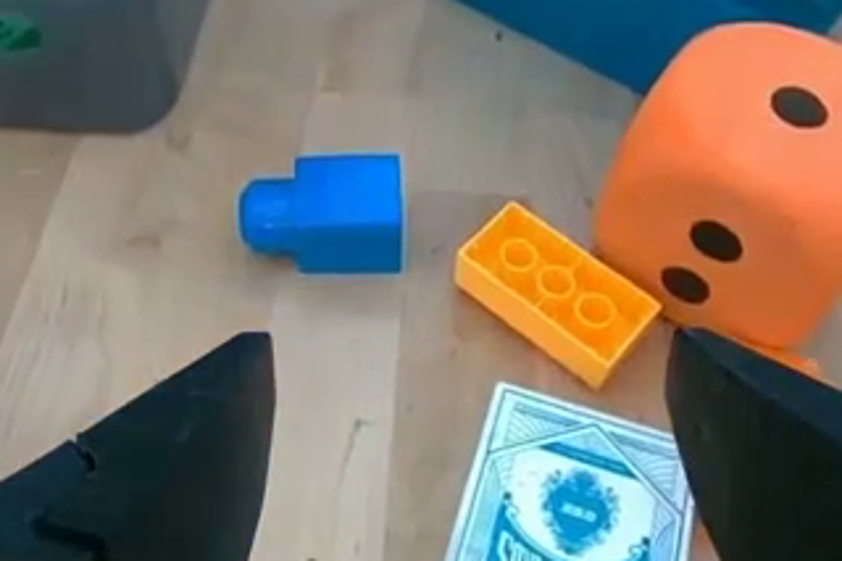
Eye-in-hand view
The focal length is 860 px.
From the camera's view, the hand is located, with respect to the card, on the left.
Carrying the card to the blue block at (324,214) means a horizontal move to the left in the frame.
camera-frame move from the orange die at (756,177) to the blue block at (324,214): 12.8 cm to the left, 1.1 cm down and 5.2 cm forward
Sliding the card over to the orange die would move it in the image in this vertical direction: up.
